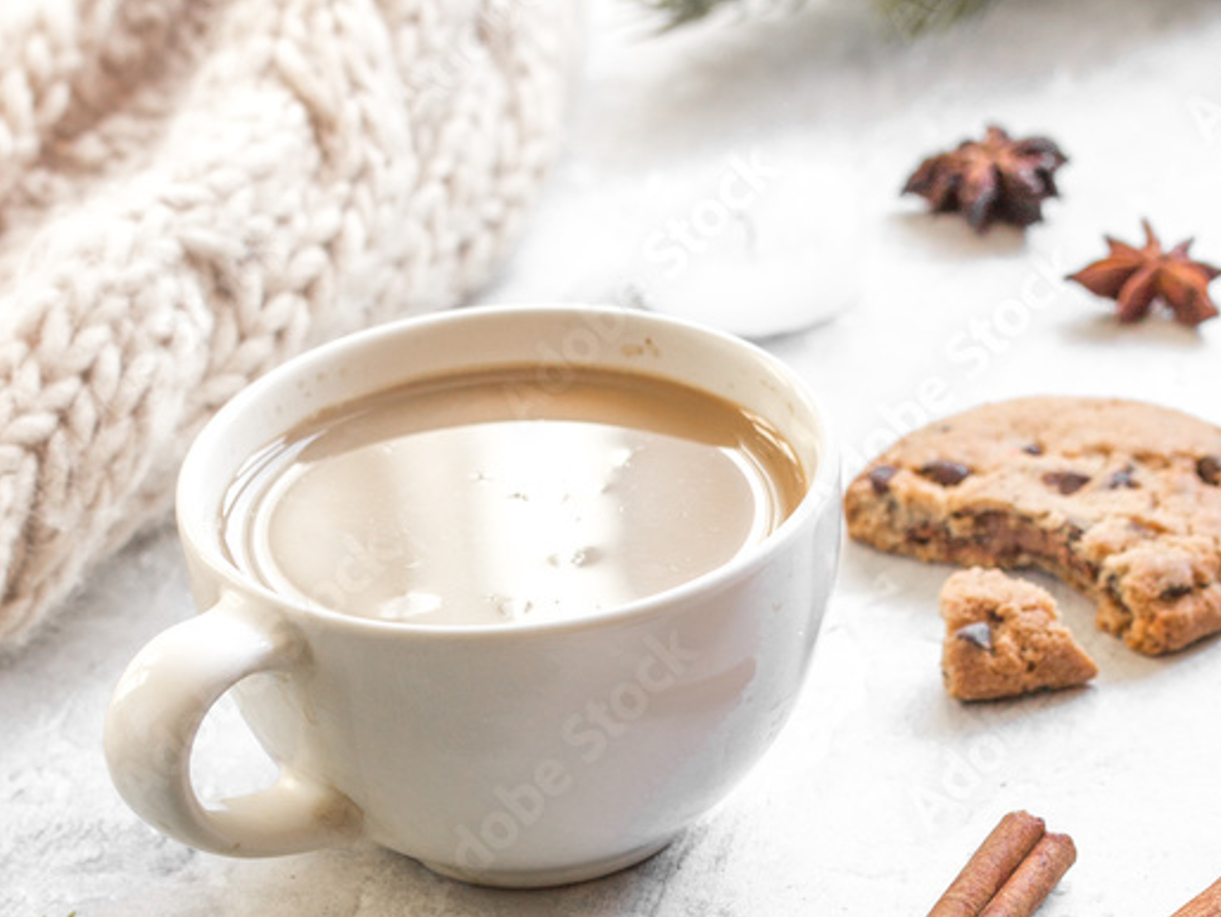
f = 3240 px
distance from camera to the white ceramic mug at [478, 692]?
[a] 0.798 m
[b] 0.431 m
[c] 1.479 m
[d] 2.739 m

[b] 0.431 m

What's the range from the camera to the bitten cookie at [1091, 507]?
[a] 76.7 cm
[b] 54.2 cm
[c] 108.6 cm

[b] 54.2 cm

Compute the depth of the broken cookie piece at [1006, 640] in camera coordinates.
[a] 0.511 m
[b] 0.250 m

[a] 0.511 m

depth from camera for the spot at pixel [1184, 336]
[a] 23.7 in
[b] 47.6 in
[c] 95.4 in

[a] 23.7 in

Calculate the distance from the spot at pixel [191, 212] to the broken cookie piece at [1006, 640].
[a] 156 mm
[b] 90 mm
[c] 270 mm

[a] 156 mm

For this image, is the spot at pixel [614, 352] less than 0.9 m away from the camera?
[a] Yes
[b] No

[a] Yes

